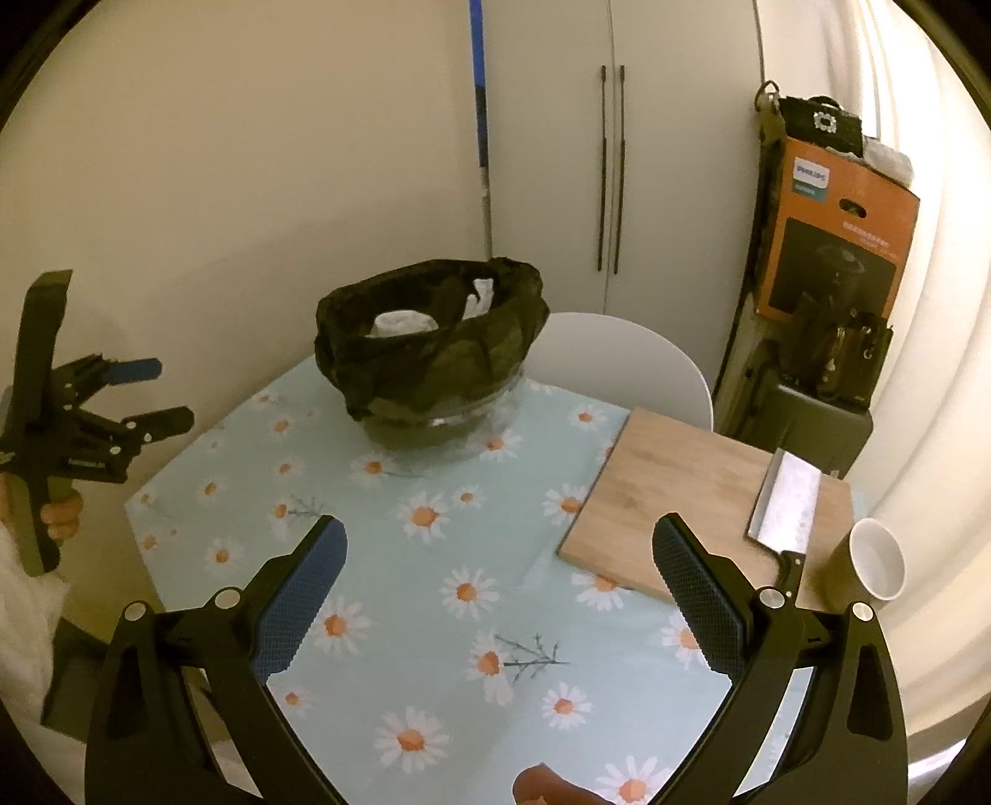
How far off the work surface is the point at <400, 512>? 0.0 centimetres.
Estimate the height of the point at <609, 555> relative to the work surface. 1.6 centimetres.
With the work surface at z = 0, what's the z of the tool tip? 22.8 centimetres.
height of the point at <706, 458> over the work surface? 1.9 centimetres.
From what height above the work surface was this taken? 33.8 centimetres.
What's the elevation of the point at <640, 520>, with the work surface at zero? 1.7 centimetres.
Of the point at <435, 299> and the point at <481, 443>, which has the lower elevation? The point at <481, 443>.
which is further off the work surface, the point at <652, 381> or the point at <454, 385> The point at <454, 385>.
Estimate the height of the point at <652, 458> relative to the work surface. 1.8 centimetres.
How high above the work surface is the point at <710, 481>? 1.8 centimetres.
